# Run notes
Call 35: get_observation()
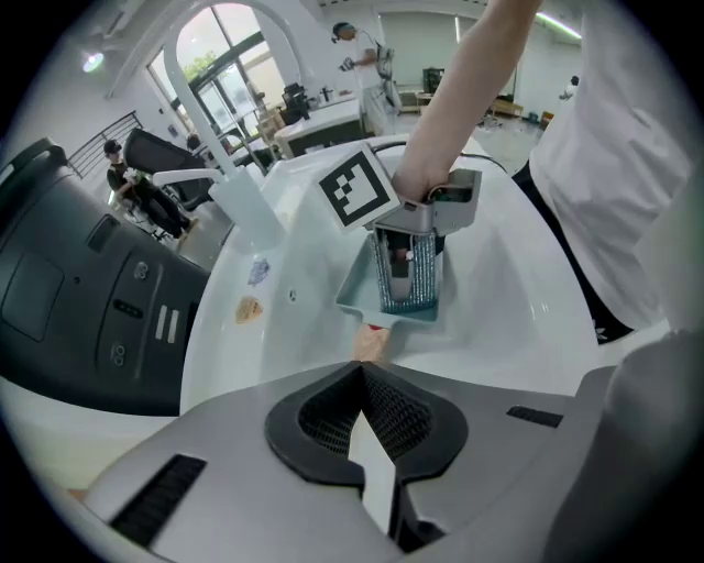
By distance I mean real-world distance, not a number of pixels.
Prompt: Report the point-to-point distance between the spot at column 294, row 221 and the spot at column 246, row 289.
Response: 12.9 centimetres

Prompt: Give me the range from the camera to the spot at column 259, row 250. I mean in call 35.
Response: 23.1 centimetres

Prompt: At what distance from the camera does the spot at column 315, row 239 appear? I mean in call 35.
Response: 30.9 centimetres

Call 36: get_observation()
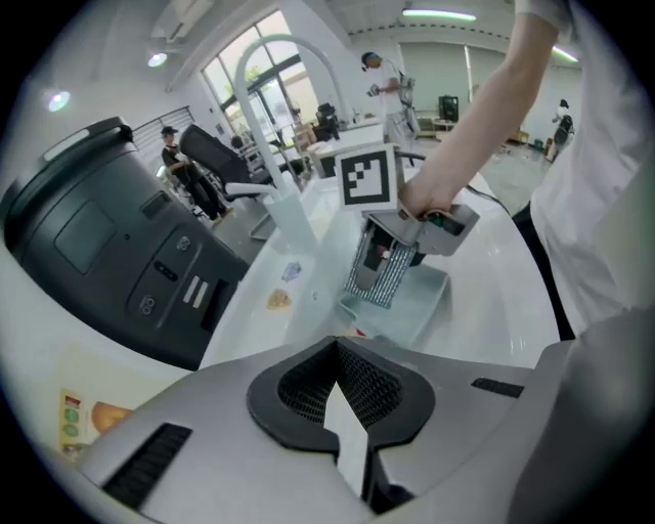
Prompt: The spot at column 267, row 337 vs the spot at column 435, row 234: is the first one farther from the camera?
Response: yep

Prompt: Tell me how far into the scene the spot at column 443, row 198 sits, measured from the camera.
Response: 14.0 centimetres

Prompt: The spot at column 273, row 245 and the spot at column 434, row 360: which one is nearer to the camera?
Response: the spot at column 434, row 360

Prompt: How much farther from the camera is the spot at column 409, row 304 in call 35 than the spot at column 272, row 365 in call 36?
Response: 16.7 centimetres

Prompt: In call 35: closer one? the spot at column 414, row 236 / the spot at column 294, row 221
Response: the spot at column 414, row 236

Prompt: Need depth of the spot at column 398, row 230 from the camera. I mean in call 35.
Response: 15.2 centimetres

